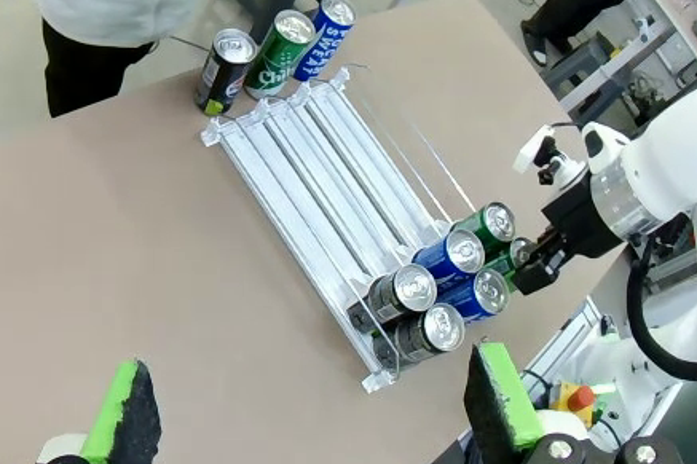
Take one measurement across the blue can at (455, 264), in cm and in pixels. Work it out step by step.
True span ≈ 5.2 cm
Edges: (440, 241), (465, 280)
Apparent span = √((465 - 440)² + (280 - 241)²) = 46 px
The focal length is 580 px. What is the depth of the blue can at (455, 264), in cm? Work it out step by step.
Depth = focal length × true span / apparent span = 580 × 5.2 / 46 = 65.6 cm
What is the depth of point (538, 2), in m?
2.946
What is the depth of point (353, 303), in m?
0.690
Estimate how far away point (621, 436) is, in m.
0.886
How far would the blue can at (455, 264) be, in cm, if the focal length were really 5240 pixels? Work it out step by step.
Depth = focal length × true span / apparent span = 5240 × 5.2 / 46 = 592.3 cm
